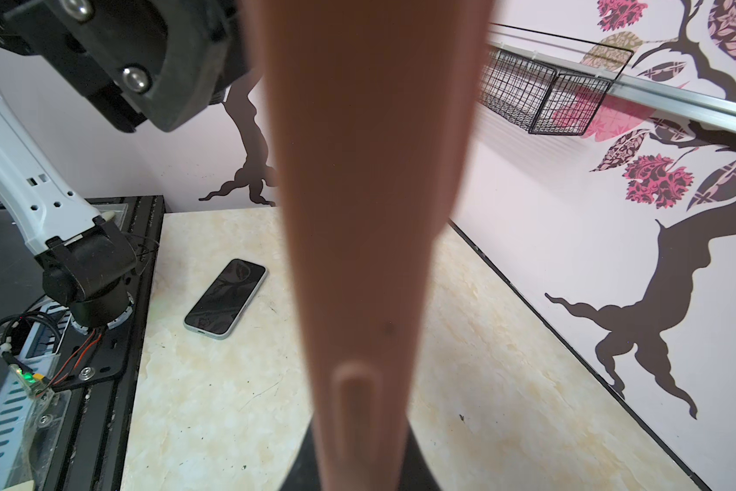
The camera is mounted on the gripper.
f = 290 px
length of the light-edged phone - 6 inches
